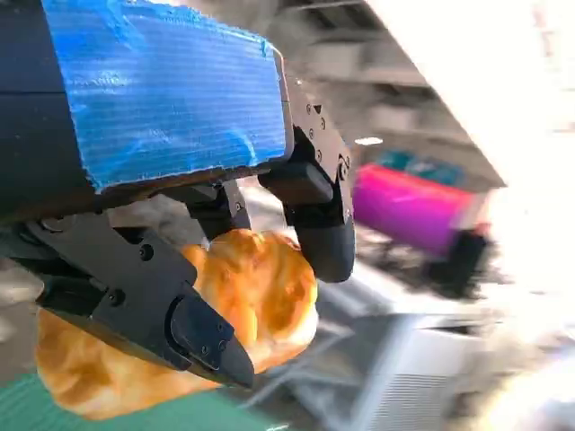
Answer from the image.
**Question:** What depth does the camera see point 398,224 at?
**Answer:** Depth: 1.52 m.

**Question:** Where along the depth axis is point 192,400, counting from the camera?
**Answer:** The depth is 0.41 m.

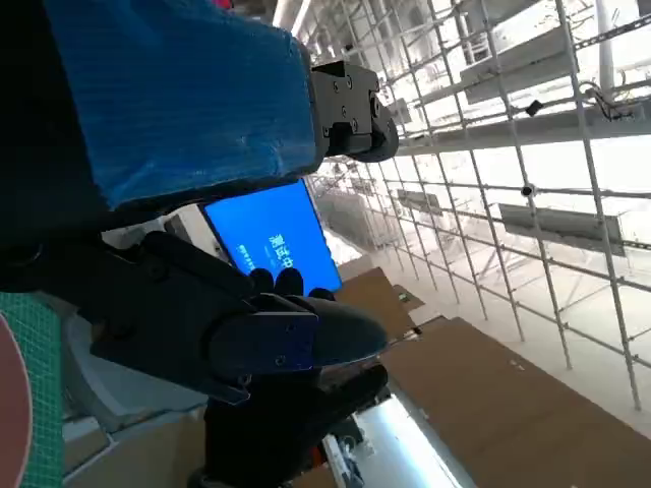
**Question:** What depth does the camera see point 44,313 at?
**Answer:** Depth: 0.52 m.

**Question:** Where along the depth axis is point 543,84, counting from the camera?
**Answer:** The depth is 2.77 m.

